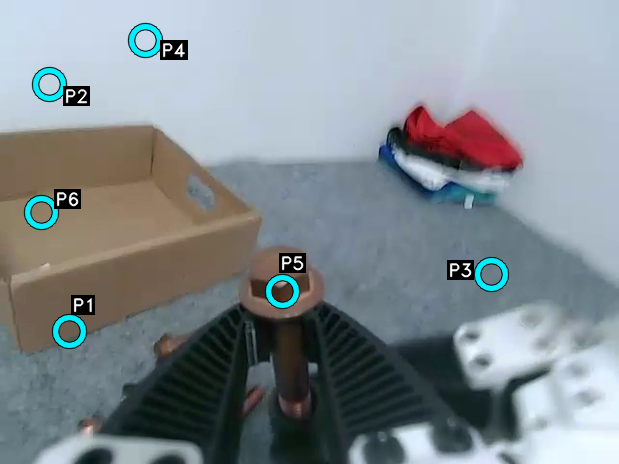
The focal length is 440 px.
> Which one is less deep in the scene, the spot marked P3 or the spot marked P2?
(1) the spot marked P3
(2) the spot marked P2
2
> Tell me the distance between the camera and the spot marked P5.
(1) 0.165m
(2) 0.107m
2
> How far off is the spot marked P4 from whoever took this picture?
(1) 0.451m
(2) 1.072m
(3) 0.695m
1
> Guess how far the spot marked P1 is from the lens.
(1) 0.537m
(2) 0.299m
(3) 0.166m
2
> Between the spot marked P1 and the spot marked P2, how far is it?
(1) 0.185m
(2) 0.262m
2
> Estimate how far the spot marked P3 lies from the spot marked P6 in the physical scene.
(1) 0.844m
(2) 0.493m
2
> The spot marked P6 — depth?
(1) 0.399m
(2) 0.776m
1
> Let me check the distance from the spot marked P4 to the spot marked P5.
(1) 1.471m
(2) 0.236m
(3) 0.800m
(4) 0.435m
4
